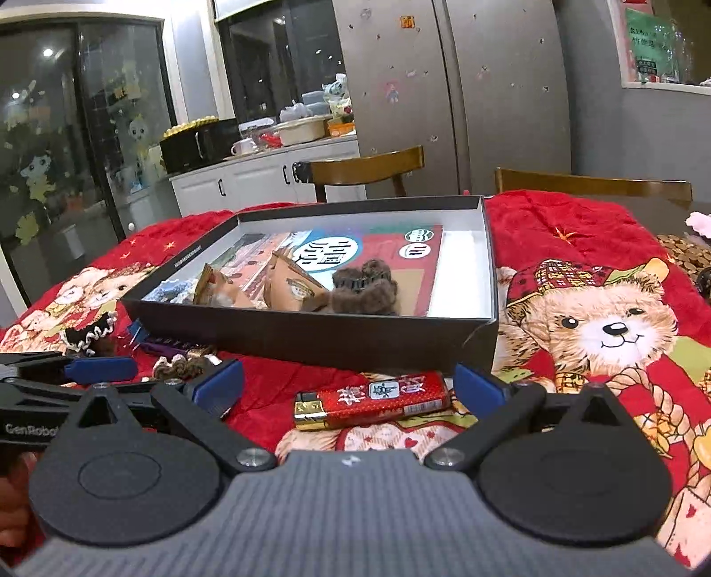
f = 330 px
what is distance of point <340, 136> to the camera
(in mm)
1714 millimetres
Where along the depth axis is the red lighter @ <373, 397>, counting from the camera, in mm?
166 millimetres
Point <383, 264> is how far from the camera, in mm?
242 millimetres
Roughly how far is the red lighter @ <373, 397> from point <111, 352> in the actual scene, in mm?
247 millimetres
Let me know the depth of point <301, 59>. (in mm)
1850 millimetres
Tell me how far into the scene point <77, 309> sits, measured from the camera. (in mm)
365 millimetres
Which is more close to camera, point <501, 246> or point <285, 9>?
Point <501, 246>
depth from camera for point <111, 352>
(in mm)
243 millimetres
